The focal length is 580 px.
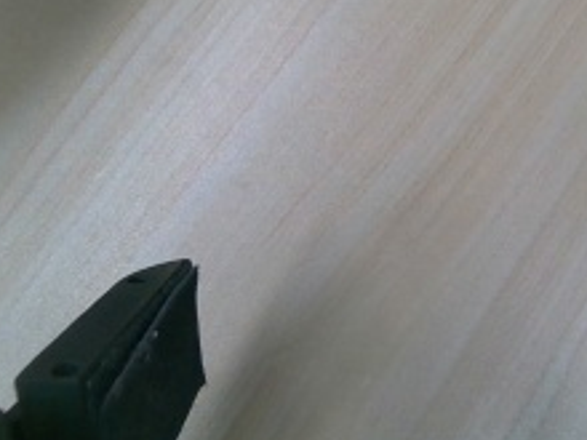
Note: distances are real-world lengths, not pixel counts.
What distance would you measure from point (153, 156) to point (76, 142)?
19 mm

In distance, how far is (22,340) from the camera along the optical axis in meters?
0.144

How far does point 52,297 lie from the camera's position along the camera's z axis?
146 millimetres

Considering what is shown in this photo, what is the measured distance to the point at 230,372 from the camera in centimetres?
14.4

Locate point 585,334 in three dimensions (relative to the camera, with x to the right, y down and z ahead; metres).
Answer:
(0.079, 0.031, 0.148)

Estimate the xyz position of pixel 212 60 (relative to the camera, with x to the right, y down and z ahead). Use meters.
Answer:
(-0.021, -0.042, 0.158)

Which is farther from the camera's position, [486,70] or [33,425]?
[486,70]

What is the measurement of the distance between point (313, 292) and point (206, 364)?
0.105 ft

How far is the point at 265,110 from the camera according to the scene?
0.156 meters

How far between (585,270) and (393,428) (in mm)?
68

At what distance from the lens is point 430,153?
0.512 ft

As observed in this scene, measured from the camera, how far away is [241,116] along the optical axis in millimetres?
156

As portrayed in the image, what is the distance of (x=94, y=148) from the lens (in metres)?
0.153

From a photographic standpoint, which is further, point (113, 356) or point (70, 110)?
point (70, 110)

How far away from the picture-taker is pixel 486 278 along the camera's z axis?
15.0cm

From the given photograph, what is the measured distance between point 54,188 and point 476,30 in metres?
0.120

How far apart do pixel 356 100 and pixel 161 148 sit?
0.172 ft

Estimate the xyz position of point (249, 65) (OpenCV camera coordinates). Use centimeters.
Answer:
(-1.1, -4.1, 15.8)

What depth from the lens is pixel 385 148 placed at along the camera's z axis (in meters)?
0.156

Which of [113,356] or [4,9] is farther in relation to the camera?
[4,9]

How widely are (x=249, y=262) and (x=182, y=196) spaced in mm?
24
